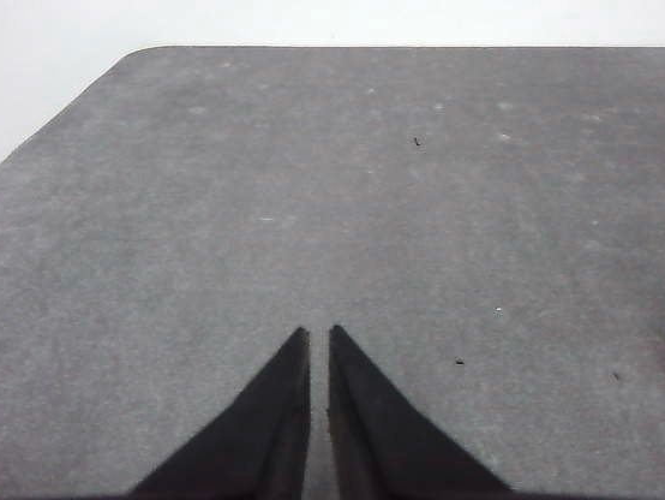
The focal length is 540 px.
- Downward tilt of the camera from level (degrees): 37
